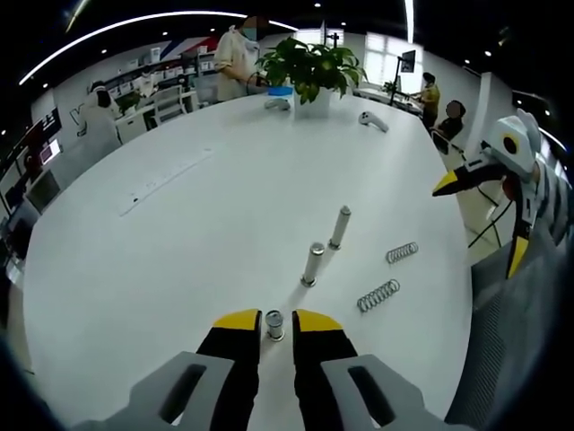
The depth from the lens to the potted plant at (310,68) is 471 mm.
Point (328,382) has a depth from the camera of 43 mm.
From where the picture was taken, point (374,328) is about 151 mm away.
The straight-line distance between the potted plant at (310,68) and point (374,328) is 697 mm.
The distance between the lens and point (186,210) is 272 mm.
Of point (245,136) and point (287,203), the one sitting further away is point (245,136).
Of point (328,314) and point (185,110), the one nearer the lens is point (328,314).
